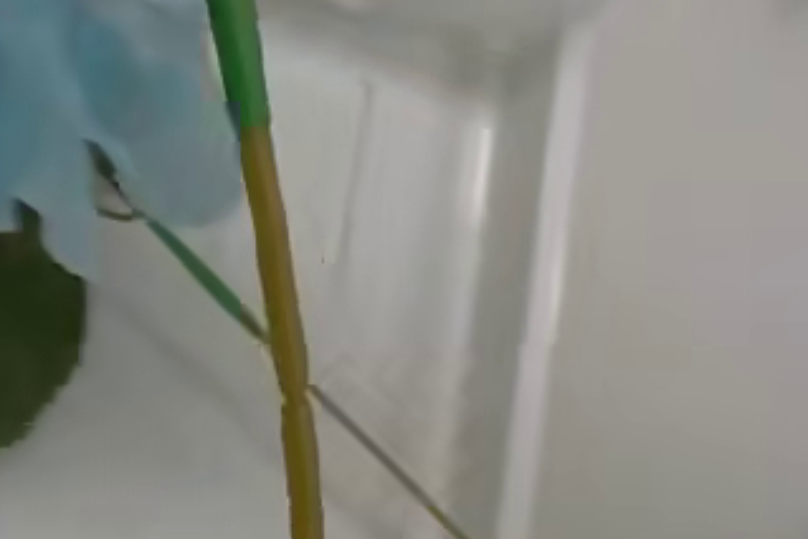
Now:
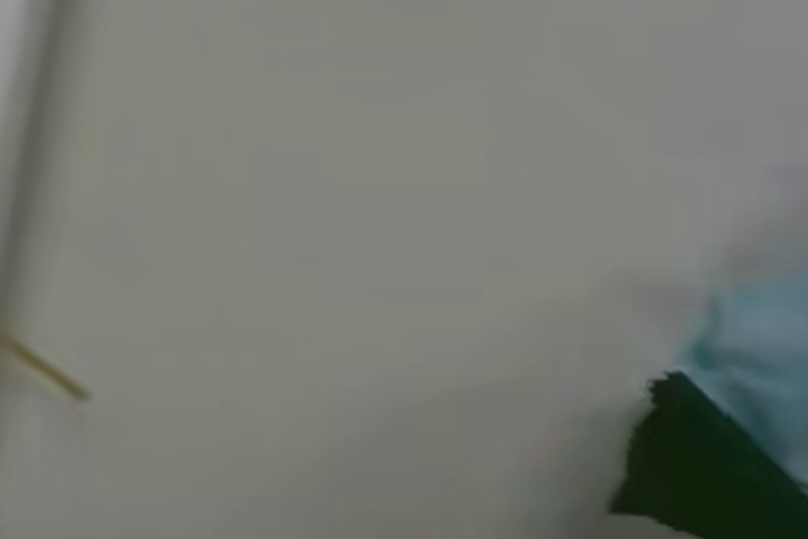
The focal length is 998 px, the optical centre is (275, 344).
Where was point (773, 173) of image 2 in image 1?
out of view
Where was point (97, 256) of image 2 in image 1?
[518, 519]
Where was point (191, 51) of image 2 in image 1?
[567, 360]
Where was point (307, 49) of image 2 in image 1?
[634, 353]
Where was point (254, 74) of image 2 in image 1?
[605, 373]
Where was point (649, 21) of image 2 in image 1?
out of view
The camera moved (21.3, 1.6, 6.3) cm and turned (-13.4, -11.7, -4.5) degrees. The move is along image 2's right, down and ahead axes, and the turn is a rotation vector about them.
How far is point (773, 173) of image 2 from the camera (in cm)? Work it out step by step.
Same point in image 1: out of view, so can't triangulate
Depth: about 32.3 cm
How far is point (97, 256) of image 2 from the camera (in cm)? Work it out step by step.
Same point in image 1: (518, 519)
Lens distortion: small
With the camera's turn undone = (518, 519) rotated by (13.4, 11.7, 4.5) degrees = (737, 315)
Shift in x = 737 - 97 = 640 px
Pixels from centre = 737 - 275 = 462 px
Depth = (focal length * move right - pixels from centre * move ahead) / shift = (998 * 21.3 - 462 * 6.3) / 640 = (21257.4 - 2910.6) / 640 = 18346.8 / 640 = 28.7 cm
